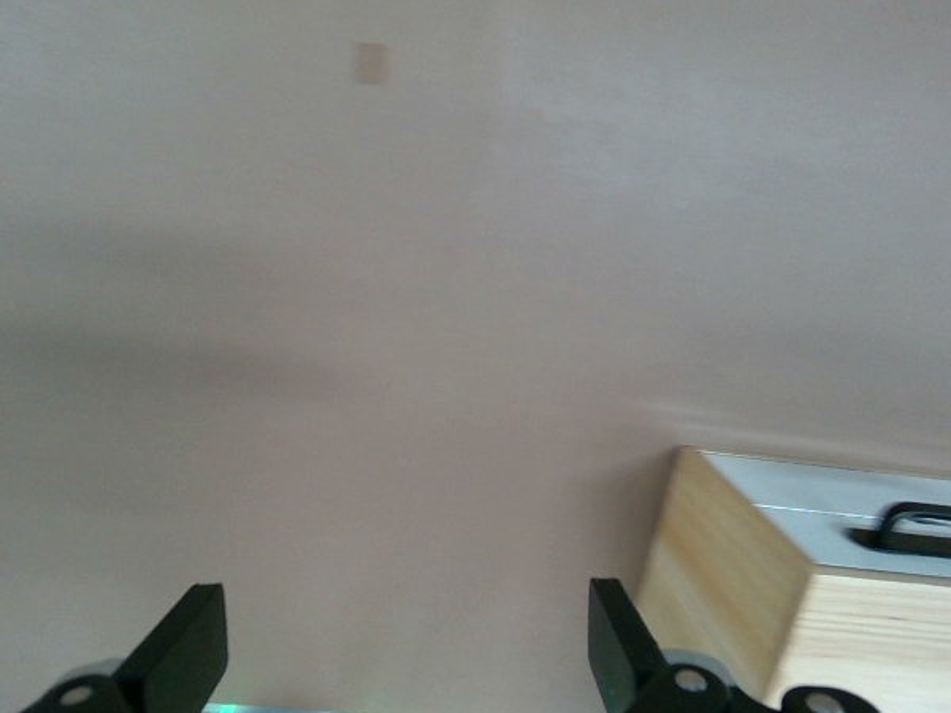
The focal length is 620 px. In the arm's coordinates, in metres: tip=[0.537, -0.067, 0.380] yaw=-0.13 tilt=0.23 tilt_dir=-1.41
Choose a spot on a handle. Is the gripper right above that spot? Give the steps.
Handle: pixel (889, 539)
Going straight down, the gripper lands at: (404, 296)
Offset right in the picture ~ 0.344 m
Offset up in the picture ~ -0.157 m
Picture right, in the arm's axes = (cos(yaw), sin(yaw)) = (cos(-0.13), sin(-0.13)) = (0.992, -0.130)
Picture up, in the arm's axes = (-sin(yaw), cos(yaw)) = (0.130, 0.992)
Move = offset right * picture right + offset up * picture up = 0.344 * (0.992, -0.130) + (-0.157) * (0.130, 0.992) = (0.321, -0.200) m
Goal = tip + move = (0.537, -0.067) + (0.321, -0.200) = (0.858, -0.267) m
Distance to move = sqrt(0.321**2 + (-0.200)**2) = 0.378 m
Lined up (within 0.02 m)? 0.378 >= 0.02, so no
